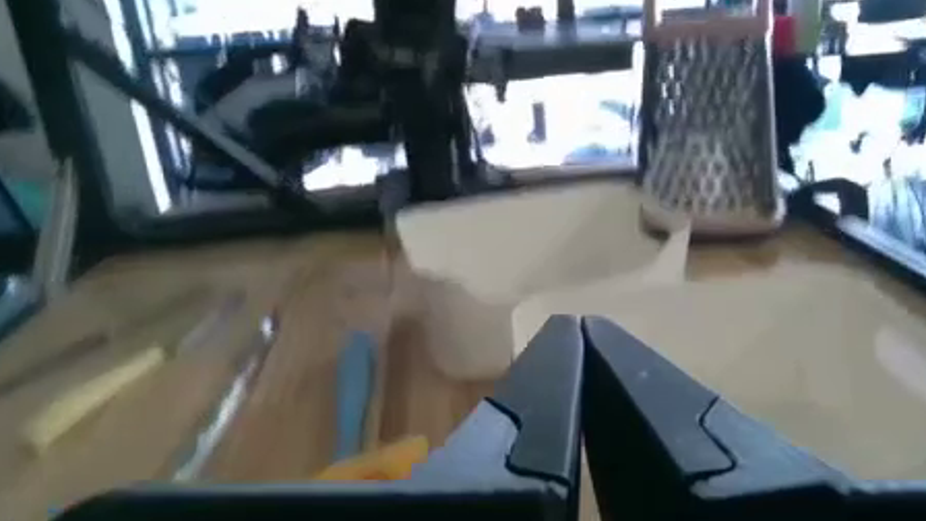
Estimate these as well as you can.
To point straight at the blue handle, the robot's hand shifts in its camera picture down.
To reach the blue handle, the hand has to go left.
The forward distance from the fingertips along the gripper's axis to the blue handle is 12in.
